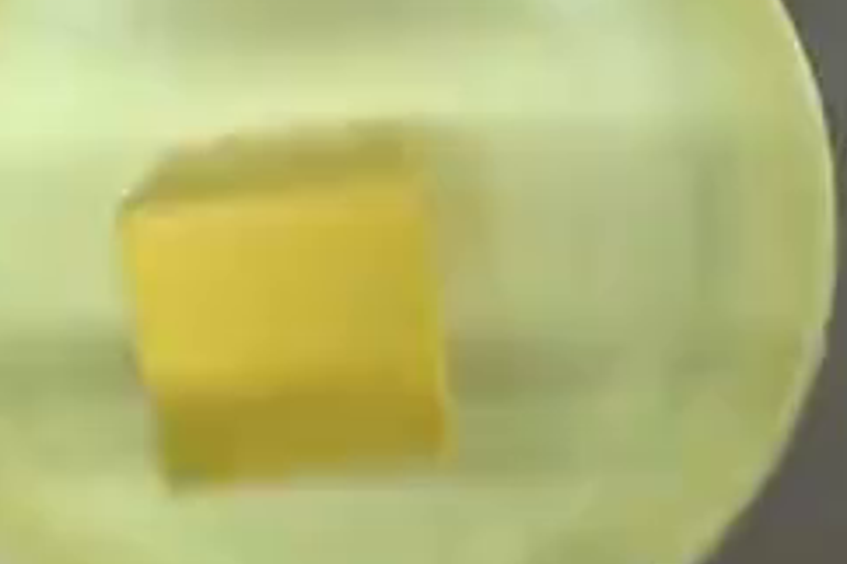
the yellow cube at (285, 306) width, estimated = 5.0 cm
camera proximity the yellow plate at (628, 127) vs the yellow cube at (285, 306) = the yellow cube
